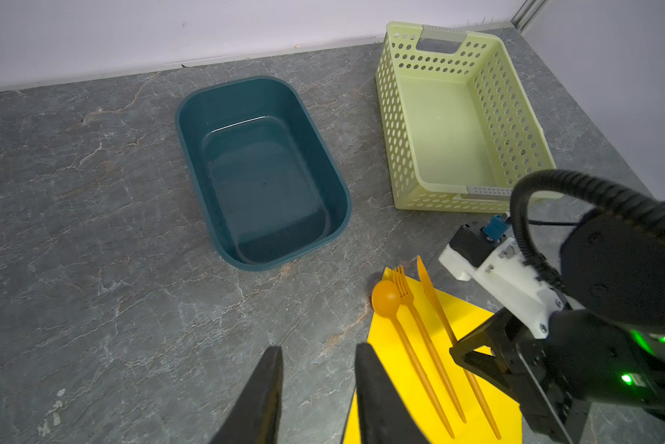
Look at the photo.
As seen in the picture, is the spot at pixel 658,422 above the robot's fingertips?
No.

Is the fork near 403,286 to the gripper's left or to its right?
For the fork near 403,286, it's right.

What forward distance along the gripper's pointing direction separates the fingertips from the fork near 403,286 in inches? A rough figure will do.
8 inches along the approach axis.

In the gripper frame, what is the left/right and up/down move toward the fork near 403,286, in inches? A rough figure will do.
Move the gripper 5 inches right and 5 inches down.

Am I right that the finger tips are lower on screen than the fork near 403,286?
Yes.

